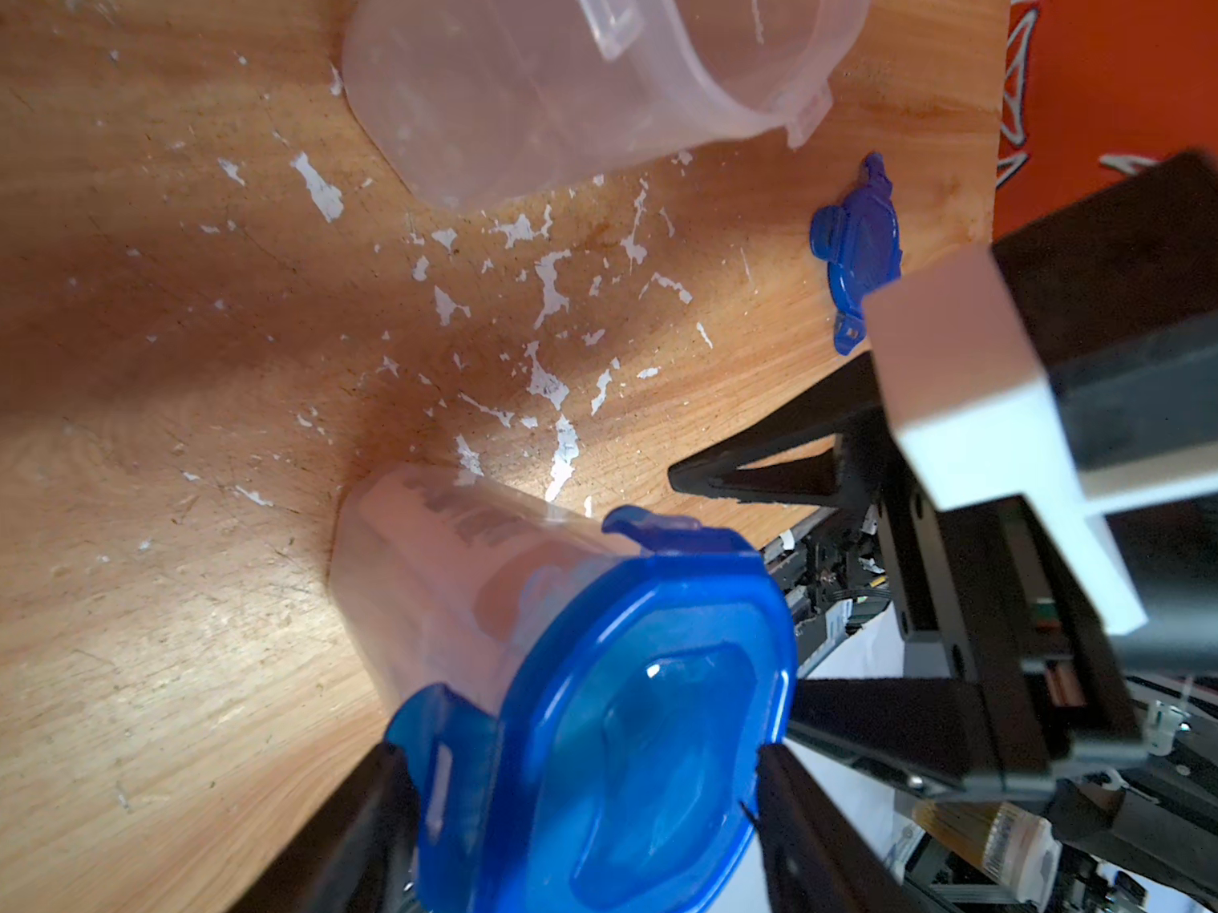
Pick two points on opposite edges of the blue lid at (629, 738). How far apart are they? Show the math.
True size ~ 8.1 cm
Opposite edges: (443, 912), (782, 598)
Apparent size = sqrt((782 - 443)**2 + (912 - 598)**2) = 462 px
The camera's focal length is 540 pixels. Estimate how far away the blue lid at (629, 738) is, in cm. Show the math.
Distance = focal length * true size / apparent size = 540 * 8.1 / 462 = 9.5 cm
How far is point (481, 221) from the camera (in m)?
0.216
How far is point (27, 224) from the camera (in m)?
0.141
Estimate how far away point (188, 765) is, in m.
0.185
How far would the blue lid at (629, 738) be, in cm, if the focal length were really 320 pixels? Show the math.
Distance = focal length * true size / apparent size = 320 * 8.1 / 462 = 5.6 cm
